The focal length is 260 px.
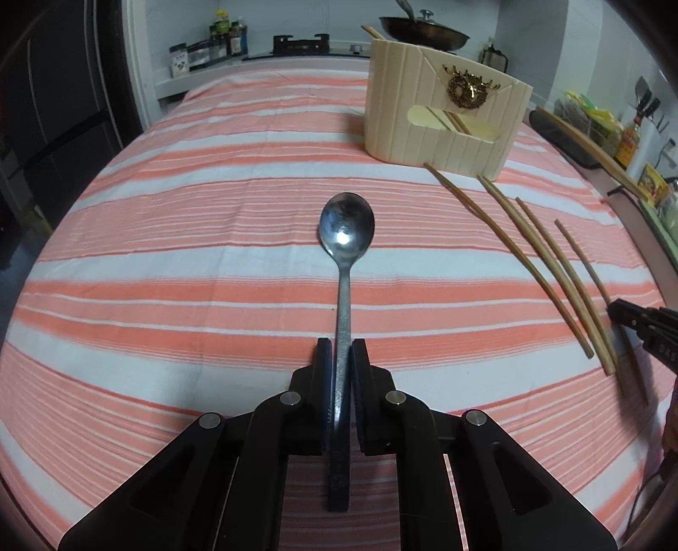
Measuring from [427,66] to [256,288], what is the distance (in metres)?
0.217

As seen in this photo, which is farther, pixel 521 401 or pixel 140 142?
pixel 140 142

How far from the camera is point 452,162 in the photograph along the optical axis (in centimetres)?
22.7

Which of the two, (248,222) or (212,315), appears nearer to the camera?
(212,315)

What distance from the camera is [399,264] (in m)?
0.160

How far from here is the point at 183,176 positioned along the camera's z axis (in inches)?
8.50

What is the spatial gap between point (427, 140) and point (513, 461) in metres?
0.249

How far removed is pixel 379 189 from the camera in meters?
0.207

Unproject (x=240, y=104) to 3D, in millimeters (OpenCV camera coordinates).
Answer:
(-165, -303, 356)

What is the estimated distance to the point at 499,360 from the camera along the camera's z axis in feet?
0.403

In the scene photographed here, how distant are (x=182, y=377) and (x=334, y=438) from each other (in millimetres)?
80

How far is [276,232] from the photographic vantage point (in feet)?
0.566

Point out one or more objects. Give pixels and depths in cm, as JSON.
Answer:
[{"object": "steel spoon", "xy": [346, 231], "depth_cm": 15.7}, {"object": "cream utensil holder", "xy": [445, 114], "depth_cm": 18.8}]

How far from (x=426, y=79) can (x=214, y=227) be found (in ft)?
0.691

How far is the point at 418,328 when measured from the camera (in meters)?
0.135

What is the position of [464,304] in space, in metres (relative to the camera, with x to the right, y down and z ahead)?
(0.077, 0.014, 0.144)

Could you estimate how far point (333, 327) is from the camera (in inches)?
5.26

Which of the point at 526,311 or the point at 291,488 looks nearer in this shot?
the point at 291,488
